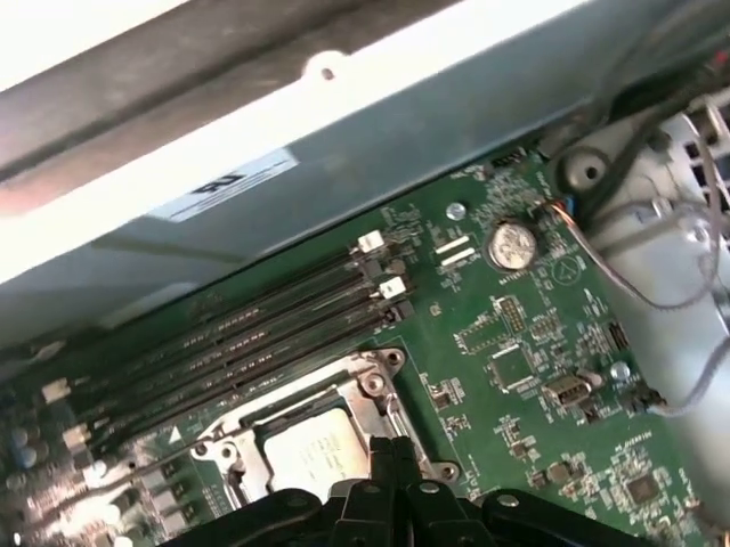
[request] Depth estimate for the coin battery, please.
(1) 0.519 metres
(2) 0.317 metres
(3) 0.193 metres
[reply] (3) 0.193 metres
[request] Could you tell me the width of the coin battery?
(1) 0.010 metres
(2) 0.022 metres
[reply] (2) 0.022 metres
